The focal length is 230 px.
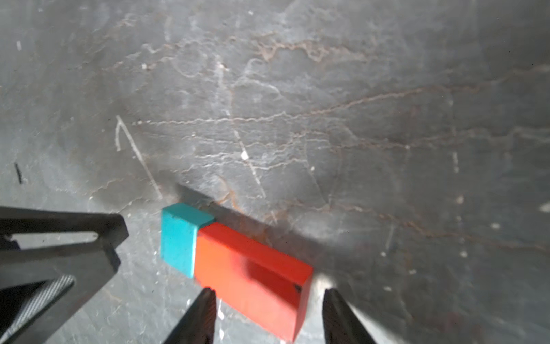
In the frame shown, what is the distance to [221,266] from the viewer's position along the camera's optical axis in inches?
4.47

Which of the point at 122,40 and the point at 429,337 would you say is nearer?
the point at 429,337

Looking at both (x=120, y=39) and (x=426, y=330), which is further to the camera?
(x=120, y=39)

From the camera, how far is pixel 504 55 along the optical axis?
2.60 inches

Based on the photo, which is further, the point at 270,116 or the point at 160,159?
the point at 160,159

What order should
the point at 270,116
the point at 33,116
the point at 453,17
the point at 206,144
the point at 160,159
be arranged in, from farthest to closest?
the point at 33,116
the point at 160,159
the point at 206,144
the point at 270,116
the point at 453,17

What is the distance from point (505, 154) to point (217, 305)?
5.90 inches

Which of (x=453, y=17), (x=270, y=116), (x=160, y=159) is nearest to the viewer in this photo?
(x=453, y=17)

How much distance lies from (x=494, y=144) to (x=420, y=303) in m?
0.057

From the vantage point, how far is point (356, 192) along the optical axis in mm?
92

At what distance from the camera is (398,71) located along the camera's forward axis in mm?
79

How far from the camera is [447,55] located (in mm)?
72

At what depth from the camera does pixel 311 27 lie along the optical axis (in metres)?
0.090

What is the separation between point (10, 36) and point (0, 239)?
27.1 cm

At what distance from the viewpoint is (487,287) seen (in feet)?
0.250

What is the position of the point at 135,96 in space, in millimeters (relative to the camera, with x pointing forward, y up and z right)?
(152, 47, -94)

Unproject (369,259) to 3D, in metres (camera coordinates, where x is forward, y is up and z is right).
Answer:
(0.093, -0.033, 0.038)

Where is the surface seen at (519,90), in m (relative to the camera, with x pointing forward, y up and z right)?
(0.066, 0.022, 0.070)

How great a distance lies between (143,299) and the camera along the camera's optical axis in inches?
7.24

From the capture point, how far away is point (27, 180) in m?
0.283

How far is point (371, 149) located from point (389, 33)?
0.037 metres

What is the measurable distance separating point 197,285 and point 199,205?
0.167 ft

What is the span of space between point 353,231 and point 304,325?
5.3 cm
